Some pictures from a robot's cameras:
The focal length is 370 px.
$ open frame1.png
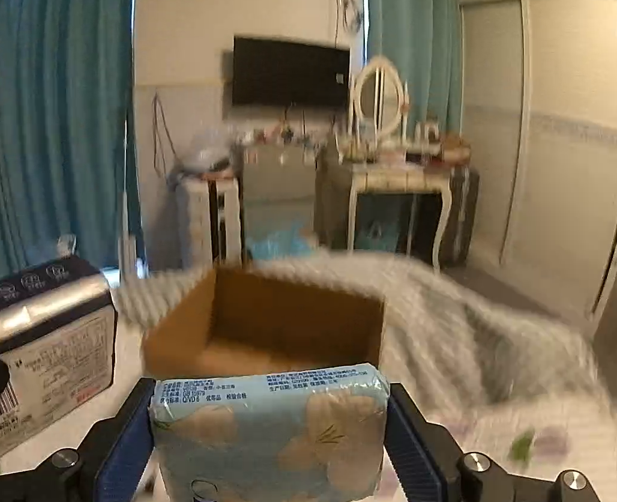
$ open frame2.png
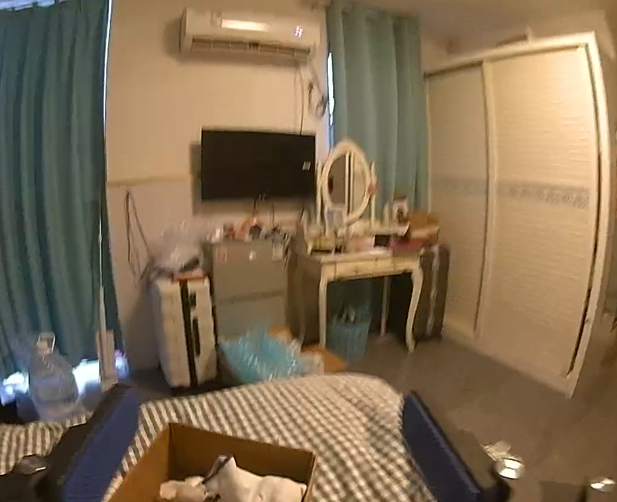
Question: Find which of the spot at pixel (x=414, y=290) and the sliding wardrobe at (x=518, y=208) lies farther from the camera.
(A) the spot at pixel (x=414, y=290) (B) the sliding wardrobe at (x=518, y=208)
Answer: (A)

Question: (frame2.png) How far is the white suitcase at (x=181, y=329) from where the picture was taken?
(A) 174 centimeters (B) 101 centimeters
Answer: (A)

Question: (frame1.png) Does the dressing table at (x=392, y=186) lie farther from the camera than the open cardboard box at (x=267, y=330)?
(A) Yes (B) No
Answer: (A)

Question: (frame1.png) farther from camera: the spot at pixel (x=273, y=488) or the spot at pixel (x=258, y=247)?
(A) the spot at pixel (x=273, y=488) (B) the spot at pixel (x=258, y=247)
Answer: (B)

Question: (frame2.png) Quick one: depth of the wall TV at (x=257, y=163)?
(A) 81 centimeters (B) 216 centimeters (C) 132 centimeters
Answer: (B)

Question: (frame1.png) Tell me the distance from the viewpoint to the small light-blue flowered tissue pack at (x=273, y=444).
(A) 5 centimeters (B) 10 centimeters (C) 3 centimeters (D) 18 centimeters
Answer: (B)

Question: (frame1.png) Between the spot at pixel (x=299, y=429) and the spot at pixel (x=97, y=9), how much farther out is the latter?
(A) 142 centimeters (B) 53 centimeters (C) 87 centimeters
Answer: (A)

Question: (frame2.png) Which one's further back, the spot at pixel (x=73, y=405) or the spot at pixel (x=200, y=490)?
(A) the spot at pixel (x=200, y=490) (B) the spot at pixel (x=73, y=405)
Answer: (B)

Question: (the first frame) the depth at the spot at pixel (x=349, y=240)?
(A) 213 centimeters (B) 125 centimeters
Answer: (A)

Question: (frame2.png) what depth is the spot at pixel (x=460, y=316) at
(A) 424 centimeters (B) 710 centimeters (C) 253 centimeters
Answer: (C)

